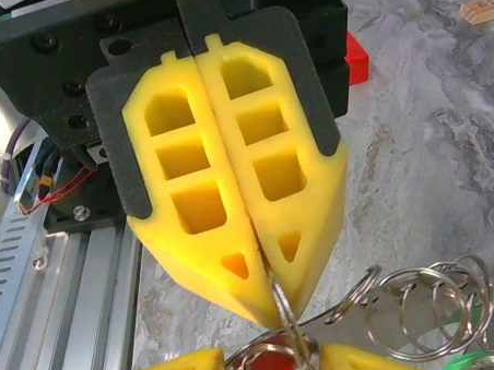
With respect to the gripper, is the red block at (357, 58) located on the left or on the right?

right

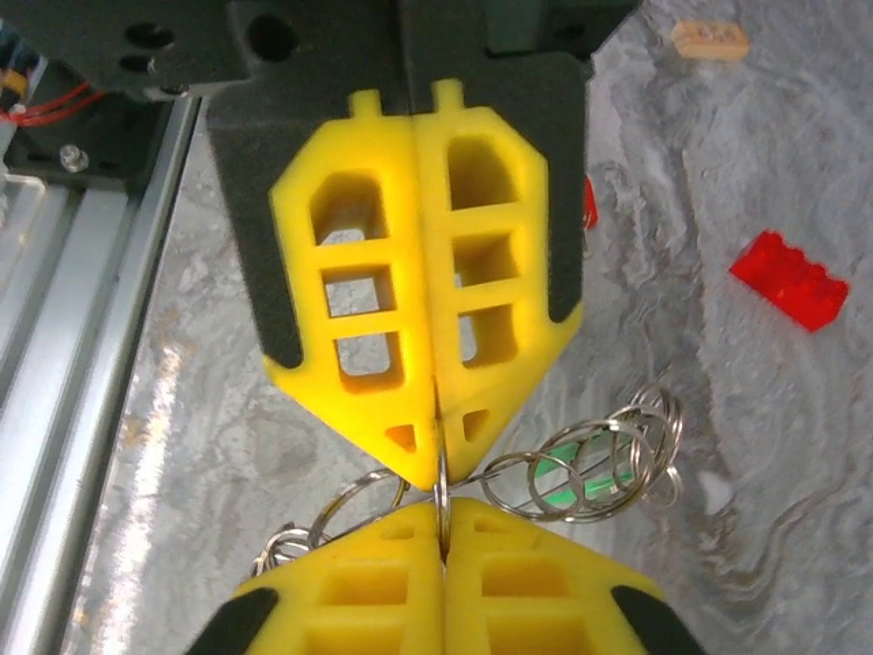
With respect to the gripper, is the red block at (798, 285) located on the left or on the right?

right

